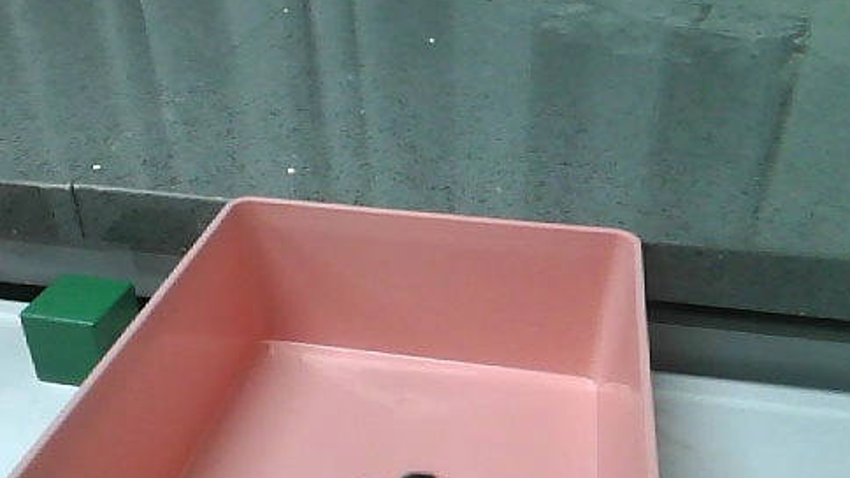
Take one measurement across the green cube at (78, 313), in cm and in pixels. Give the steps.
Physical span ~ 6.7 cm
Edge pixels: (36, 366), (106, 279)
Span in the image = sqrt((106 - 36)**2 + (366 - 279)**2) = 112 px
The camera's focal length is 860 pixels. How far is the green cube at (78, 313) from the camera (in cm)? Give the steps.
Depth = focal length * physical span / span in the image = 860 * 6.7 / 112 = 51.4 cm
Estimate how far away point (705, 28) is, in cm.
85.7
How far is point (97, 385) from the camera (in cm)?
37.4
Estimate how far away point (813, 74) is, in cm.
75.3
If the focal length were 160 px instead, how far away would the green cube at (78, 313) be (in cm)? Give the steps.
Depth = focal length * physical span / span in the image = 160 * 6.7 / 112 = 9.6 cm
